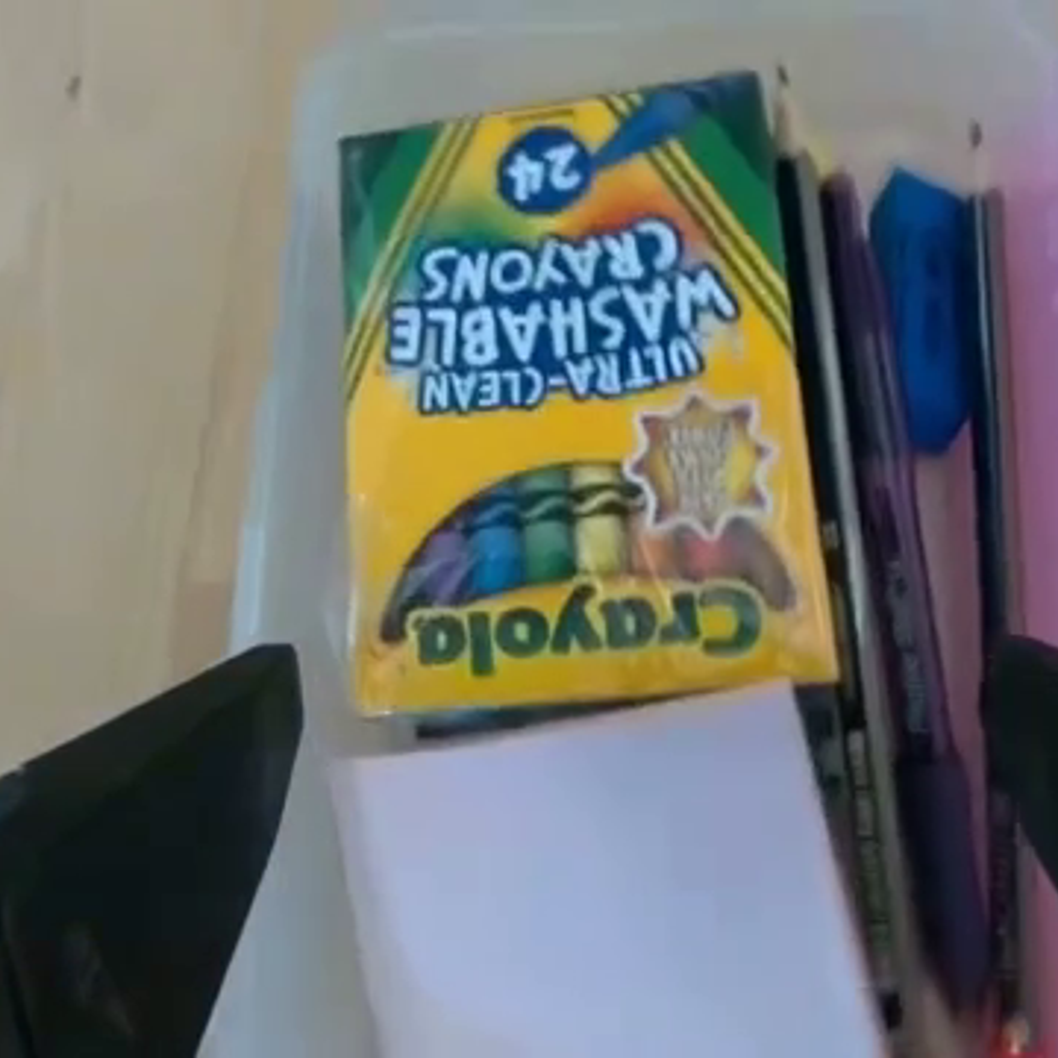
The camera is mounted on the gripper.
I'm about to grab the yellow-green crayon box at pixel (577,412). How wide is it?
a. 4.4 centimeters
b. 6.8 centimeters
b.
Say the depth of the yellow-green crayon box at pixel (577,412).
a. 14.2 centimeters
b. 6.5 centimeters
a.
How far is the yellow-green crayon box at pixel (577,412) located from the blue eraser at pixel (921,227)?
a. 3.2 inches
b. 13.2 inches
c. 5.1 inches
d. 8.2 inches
a.
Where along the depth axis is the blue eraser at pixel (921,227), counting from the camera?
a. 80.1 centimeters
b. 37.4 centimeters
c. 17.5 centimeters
c.
